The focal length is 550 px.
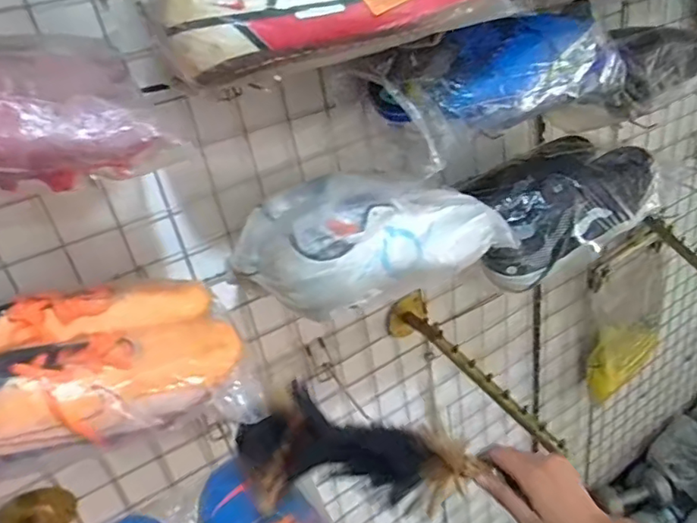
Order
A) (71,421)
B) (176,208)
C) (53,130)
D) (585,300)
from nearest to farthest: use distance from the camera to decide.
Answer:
(53,130), (71,421), (176,208), (585,300)

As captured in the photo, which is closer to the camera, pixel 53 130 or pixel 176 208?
pixel 53 130

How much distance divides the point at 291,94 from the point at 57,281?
0.973 ft

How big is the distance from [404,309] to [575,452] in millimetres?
788

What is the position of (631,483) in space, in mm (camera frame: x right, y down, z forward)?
(751, 584, 1437)

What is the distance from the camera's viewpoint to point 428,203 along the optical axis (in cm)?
56.3

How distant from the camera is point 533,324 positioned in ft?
3.344

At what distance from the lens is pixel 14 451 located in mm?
447

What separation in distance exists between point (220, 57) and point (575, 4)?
1.446 ft

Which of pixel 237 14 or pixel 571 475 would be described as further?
pixel 571 475

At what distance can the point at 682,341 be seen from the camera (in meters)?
1.435

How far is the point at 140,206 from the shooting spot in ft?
1.923

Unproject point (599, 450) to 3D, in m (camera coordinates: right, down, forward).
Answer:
(0.664, 0.494, 1.432)

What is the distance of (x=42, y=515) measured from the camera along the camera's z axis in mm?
689

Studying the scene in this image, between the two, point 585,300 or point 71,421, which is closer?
point 71,421

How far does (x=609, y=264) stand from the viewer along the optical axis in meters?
0.976

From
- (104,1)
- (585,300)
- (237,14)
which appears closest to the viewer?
(237,14)

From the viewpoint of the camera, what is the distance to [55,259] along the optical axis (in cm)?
57.0

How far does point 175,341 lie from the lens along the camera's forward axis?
1.617 feet

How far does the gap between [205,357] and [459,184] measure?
435mm

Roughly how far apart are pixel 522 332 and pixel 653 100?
49.1cm

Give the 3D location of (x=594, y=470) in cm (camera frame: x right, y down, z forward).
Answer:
(65.0, 54.6, 143.7)

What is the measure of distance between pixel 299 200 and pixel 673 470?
1431 millimetres
